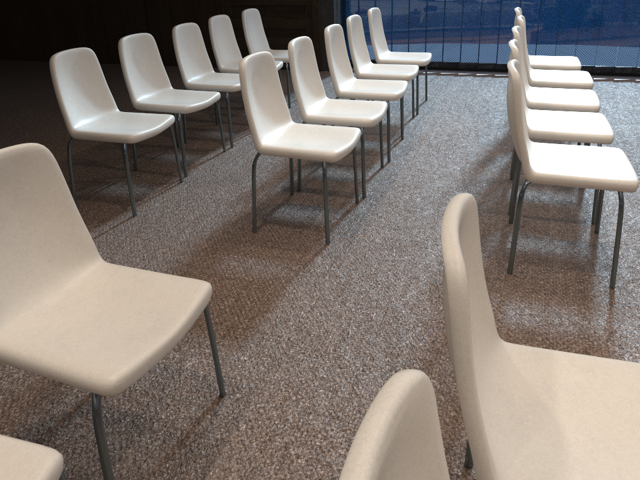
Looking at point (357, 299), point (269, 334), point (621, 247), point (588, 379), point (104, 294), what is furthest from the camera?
point (621, 247)

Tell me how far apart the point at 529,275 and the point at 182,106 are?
2.31m

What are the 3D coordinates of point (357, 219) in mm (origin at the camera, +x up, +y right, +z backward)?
(116, 207, -3042)

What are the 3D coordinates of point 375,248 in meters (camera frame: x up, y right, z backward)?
(-0.04, 0.27, -2.76)

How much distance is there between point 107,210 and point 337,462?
2177 mm

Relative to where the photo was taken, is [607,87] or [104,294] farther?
[607,87]

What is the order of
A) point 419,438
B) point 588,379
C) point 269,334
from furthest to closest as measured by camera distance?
1. point 269,334
2. point 588,379
3. point 419,438

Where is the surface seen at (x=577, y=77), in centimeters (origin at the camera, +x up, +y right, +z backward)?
(118, 189, -392)

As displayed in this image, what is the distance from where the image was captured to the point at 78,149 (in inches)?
168

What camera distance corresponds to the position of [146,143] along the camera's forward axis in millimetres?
4340

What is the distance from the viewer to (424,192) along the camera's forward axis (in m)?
3.33

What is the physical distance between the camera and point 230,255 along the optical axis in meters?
2.75

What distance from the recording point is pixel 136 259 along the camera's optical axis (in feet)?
8.99

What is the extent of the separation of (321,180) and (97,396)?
237 centimetres

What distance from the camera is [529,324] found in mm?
2207

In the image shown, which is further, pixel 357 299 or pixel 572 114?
pixel 572 114

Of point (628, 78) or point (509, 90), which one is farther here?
point (628, 78)

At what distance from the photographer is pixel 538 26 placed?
228 inches

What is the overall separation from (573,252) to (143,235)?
2162 millimetres

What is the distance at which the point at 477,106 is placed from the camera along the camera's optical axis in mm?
4967

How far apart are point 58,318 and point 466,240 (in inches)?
44.1

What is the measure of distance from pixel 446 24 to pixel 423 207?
3842 mm

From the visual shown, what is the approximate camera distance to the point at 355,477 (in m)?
0.57
